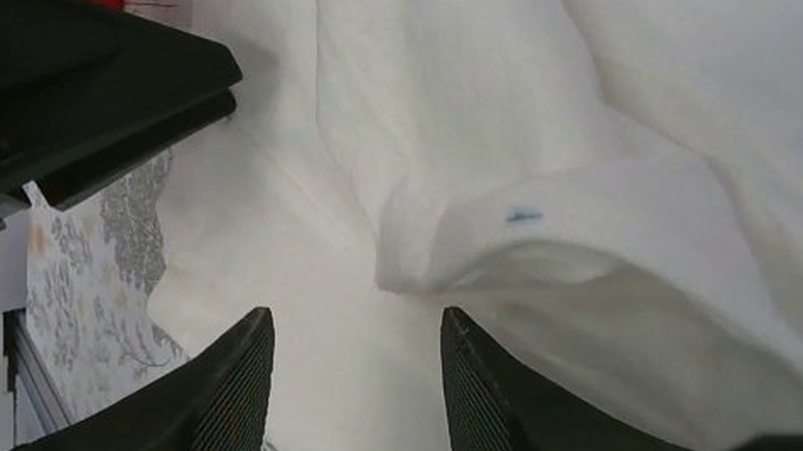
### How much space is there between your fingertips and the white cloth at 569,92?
about 2.6 in

